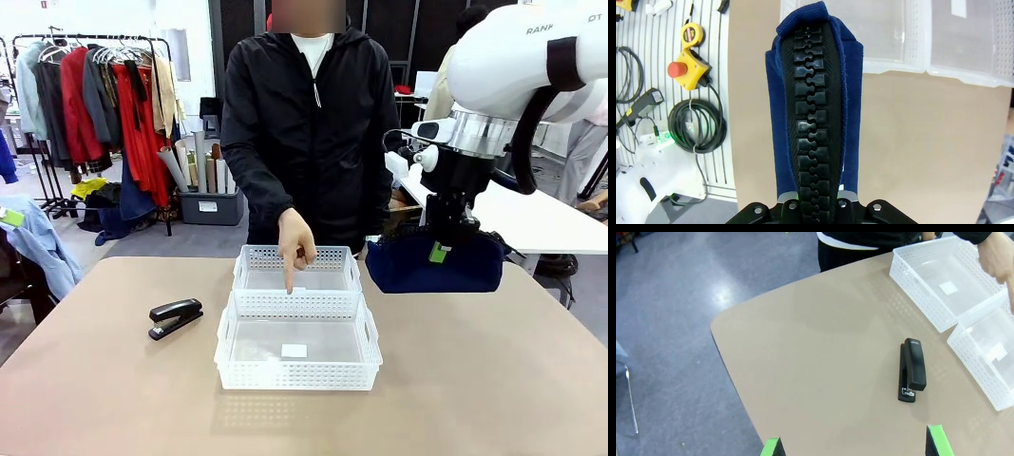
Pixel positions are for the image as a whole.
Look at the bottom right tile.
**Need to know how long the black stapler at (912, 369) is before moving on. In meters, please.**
0.118 meters

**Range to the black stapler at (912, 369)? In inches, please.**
16.8 inches

